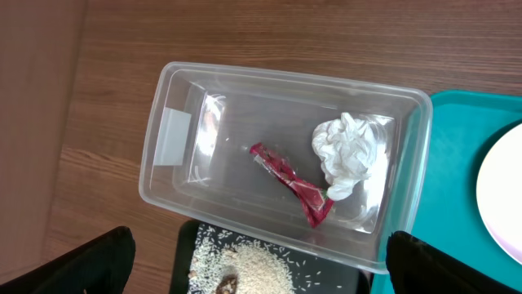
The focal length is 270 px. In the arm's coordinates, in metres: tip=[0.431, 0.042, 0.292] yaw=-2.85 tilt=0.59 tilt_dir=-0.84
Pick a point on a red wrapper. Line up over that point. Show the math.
Red wrapper: at (316, 203)
Going straight down, the gripper lands at: (316, 187)
Gap right in the picture ≈ 0.000 m
Gap up in the picture ≈ -0.022 m
Picture right, in the arm's axes = (cos(yaw), sin(yaw)) = (cos(-2.85), sin(-2.85)) = (-0.958, -0.287)
Picture up, in the arm's axes = (-sin(yaw), cos(yaw)) = (0.287, -0.958)
Move = gap right · picture right + gap up · picture up = 0.000 · (-0.958, -0.287) + (-0.022) · (0.287, -0.958) = (-0.006, 0.021) m
Goal = tip + move = (0.431, 0.042) + (-0.006, 0.021) = (0.425, 0.063) m
Length of the move = √((-0.006)² + 0.021²) = 0.022 m
Lined up before moving (within 0.02 m)? 0.022 ≥ 0.02, so no
